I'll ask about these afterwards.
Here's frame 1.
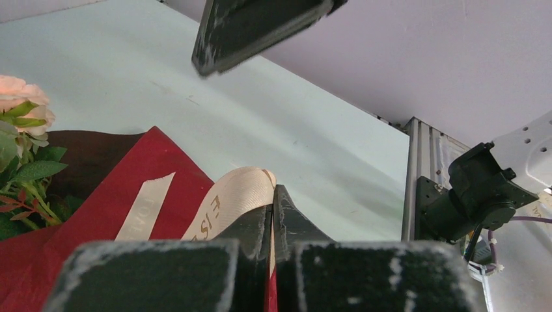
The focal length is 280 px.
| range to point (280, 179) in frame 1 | 41 cm |
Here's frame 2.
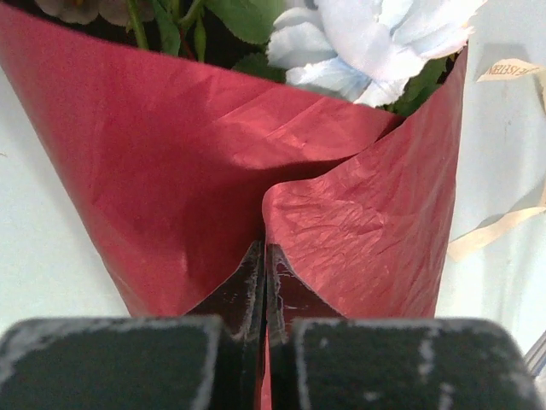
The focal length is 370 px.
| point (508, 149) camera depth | 44 cm |
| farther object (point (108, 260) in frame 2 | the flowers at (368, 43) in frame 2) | Point (108, 260) in frame 2 |
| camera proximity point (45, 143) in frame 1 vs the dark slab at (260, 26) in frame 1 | The dark slab at (260, 26) in frame 1 |
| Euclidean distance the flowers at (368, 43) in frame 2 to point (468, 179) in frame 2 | 33 cm |
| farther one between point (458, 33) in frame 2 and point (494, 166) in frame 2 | Point (494, 166) in frame 2 |
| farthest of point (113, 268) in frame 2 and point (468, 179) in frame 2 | Point (468, 179) in frame 2 |
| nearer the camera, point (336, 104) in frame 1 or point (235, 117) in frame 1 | Point (235, 117) in frame 1 |
